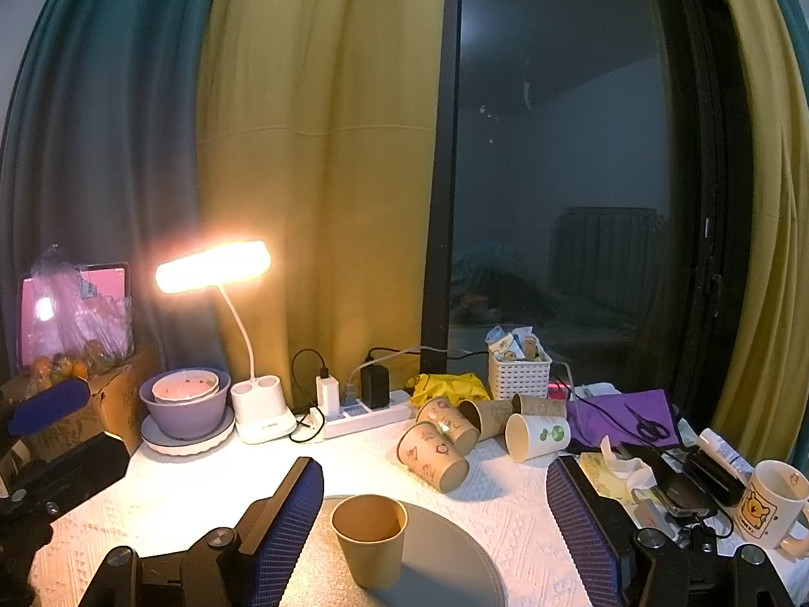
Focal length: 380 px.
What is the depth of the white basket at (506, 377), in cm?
68.4
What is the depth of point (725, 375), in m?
0.889
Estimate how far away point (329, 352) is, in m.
0.655
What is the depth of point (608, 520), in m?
0.079
